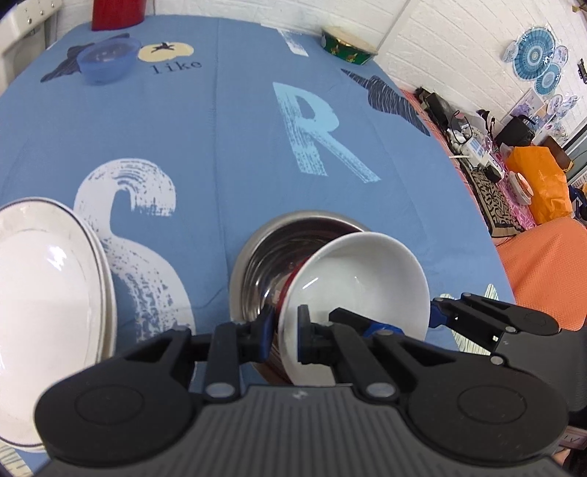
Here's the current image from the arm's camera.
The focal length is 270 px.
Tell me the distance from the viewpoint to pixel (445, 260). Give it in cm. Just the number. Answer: 32.8
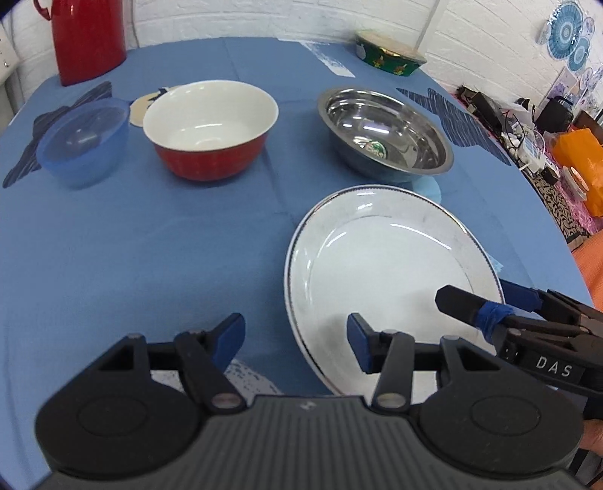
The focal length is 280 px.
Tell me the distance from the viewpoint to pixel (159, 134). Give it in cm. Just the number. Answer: 19.0
